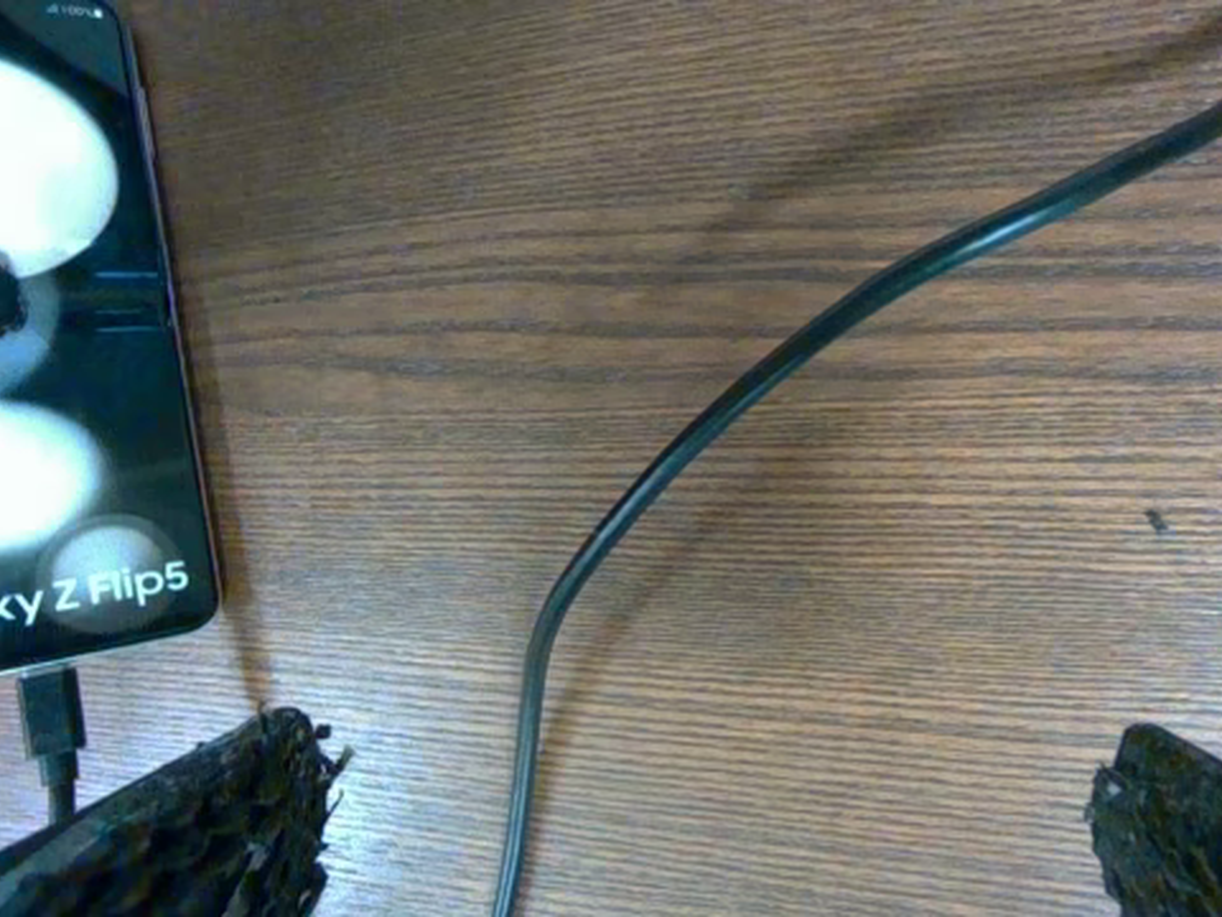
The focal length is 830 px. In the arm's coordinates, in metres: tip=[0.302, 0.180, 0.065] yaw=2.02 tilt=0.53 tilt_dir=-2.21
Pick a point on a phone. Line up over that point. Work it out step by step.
Phone: pixel (62, 531)
Where the gripper would land: (819, 640)
Offset right in the picture ≈ -0.175 m
Offset up in the picture ≈ 0.020 m
Picture right, in the arm's axes = (cos(yaw), sin(yaw)) = (cos(2.02), sin(2.02)) = (-0.434, 0.901)
Picture up, in the arm's axes = (-sin(yaw), cos(yaw)) = (-0.901, -0.434)
Move = offset right × picture right + offset up × picture up = -0.175 × (-0.434, 0.901) + 0.020 × (-0.901, -0.434) = (0.058, -0.166) m
Target = tip + move = (0.302, 0.180) + (0.058, -0.166) = (0.360, 0.014) m
Distance to move = √(0.058² + (-0.166)²) = 0.176 m
Lined up already (within 0.02 m)? 0.176 ≥ 0.02, so no
